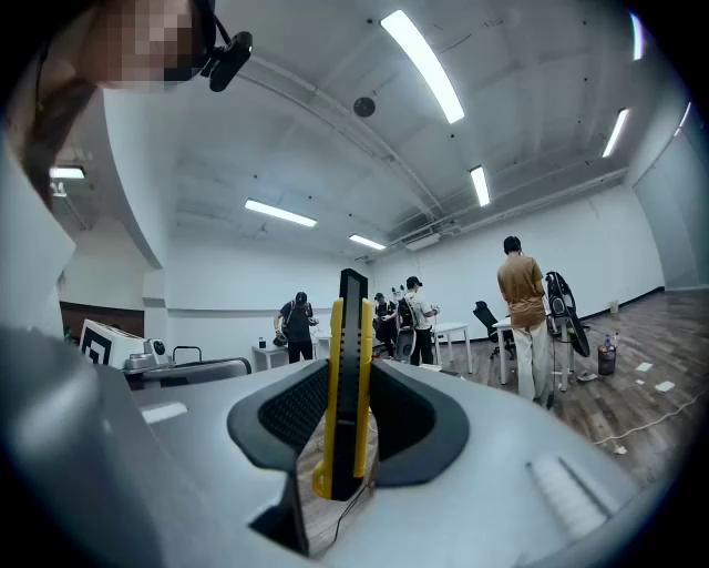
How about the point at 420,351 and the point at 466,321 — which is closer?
the point at 420,351

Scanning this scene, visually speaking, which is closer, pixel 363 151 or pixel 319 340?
pixel 363 151

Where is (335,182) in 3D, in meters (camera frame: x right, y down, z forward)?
(-0.282, -1.571, 2.529)

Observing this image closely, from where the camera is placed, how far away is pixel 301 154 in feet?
6.345

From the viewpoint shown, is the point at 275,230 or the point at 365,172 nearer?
the point at 365,172

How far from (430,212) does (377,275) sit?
2.575 m

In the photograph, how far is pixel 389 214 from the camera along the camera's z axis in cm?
357.0

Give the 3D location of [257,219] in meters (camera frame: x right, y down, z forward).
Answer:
(-1.831, -1.138, 2.890)

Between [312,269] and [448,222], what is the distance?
3291 millimetres

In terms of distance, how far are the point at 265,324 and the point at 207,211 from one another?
2.380 metres

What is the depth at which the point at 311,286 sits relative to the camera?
386.3 centimetres

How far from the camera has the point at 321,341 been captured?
3.719 meters

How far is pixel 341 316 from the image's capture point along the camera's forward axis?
11.6 centimetres

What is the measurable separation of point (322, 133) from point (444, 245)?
358.9cm

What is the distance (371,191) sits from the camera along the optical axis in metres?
2.843

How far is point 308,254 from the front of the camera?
13.022 ft

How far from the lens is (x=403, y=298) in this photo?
7.184 feet

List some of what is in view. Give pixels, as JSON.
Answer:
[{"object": "utility knife", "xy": [346, 365]}]
